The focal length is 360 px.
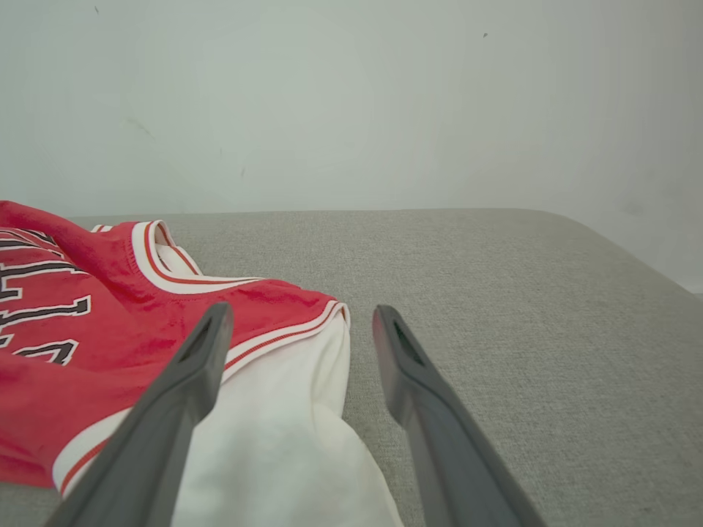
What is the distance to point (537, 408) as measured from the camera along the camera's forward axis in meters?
0.200

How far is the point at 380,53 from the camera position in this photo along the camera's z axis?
0.521 metres

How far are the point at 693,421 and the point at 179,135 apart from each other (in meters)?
0.631

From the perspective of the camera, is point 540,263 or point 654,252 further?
point 654,252

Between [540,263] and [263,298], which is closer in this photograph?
[263,298]

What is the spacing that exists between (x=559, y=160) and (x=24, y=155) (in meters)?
0.885

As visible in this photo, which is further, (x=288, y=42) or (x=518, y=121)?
(x=518, y=121)

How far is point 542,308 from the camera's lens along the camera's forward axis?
27.5cm

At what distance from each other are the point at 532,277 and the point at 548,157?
405 millimetres

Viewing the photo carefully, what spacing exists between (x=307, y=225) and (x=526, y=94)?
1.394ft

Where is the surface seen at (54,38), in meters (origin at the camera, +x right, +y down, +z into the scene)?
(-0.423, -0.325, 0.454)

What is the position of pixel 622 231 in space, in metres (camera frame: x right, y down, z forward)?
(0.495, -0.059, 0.722)

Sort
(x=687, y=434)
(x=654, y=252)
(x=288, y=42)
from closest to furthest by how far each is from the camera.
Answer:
(x=687, y=434), (x=288, y=42), (x=654, y=252)

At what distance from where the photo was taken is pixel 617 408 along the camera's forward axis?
205 mm

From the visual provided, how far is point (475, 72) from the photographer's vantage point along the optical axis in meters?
0.548

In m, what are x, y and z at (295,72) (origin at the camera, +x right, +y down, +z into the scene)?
(-0.082, -0.278, 0.519)

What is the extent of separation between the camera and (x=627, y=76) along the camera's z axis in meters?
0.576

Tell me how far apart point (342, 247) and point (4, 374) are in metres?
0.247

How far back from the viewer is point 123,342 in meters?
0.191

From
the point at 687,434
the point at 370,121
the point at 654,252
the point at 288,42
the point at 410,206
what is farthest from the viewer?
the point at 654,252

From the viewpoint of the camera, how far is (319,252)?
31.8cm

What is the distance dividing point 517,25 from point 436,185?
0.244 metres

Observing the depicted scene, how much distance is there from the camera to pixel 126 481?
0.053m
